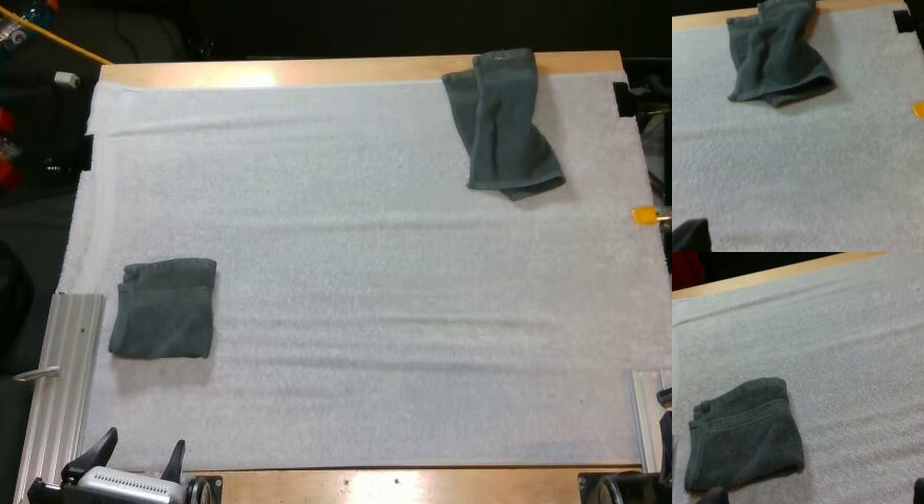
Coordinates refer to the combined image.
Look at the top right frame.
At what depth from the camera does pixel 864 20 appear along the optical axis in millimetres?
742

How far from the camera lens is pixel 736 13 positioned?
2.661 ft

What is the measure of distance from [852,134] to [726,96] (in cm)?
20.3

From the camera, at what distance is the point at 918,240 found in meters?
0.428

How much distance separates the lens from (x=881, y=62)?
65.4 cm

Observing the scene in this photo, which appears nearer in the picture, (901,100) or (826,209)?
(826,209)

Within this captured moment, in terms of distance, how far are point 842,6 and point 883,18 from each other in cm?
8.4

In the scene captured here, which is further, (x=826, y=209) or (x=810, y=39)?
(x=810, y=39)

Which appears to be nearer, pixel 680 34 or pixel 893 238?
pixel 893 238

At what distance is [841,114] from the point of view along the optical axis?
0.581 meters

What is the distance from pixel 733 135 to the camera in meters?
0.576

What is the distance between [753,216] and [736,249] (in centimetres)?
4.3

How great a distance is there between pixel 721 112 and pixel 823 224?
24.3 cm

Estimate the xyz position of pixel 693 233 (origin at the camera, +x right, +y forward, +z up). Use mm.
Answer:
(-22, 92, -23)

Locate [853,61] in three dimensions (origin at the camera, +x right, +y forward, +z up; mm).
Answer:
(86, 663, 100)

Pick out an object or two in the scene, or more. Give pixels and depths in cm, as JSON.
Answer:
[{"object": "crumpled towel", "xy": [776, 53], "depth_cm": 65.3}]

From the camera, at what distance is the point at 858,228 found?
0.446 m

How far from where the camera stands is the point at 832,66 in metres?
0.660
